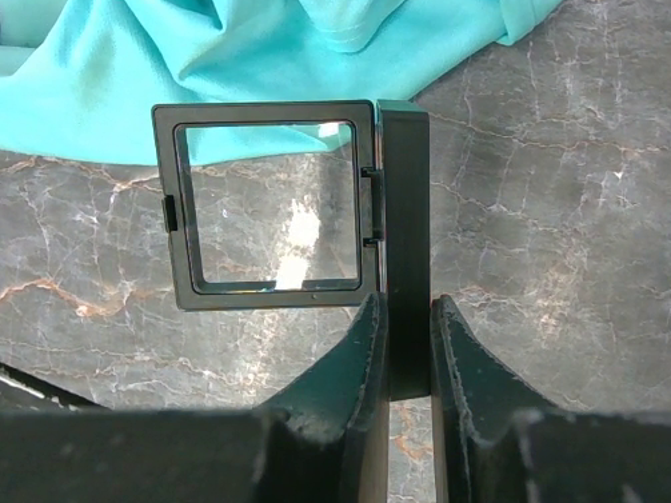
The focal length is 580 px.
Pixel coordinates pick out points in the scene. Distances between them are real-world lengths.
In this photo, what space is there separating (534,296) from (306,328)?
0.355ft

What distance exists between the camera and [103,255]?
30.7cm

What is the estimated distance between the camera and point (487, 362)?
0.315ft

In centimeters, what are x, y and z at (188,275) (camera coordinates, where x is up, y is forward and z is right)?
(-0.8, 20.1, -4.8)

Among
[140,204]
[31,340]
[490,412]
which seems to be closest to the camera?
[490,412]

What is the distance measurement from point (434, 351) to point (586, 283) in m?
0.155

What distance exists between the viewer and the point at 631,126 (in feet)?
0.766

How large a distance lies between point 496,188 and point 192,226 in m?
0.131

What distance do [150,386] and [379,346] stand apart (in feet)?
0.746

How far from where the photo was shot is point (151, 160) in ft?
0.935

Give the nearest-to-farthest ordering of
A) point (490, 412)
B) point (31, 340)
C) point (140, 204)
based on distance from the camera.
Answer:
1. point (490, 412)
2. point (140, 204)
3. point (31, 340)

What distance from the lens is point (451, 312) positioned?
0.410 feet

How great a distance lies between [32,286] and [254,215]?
0.125 metres

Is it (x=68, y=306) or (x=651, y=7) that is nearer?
(x=651, y=7)

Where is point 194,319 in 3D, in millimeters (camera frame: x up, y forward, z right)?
(-33, 296, -68)

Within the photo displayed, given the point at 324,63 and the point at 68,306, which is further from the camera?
the point at 68,306

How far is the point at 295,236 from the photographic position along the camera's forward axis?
27.8 centimetres

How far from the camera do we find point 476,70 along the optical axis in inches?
9.84

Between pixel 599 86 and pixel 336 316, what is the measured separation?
0.158 meters

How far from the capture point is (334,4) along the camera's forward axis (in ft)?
0.777

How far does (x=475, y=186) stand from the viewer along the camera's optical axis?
254 mm

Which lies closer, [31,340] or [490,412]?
[490,412]

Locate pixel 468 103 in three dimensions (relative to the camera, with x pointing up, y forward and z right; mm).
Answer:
(66, 252, 60)
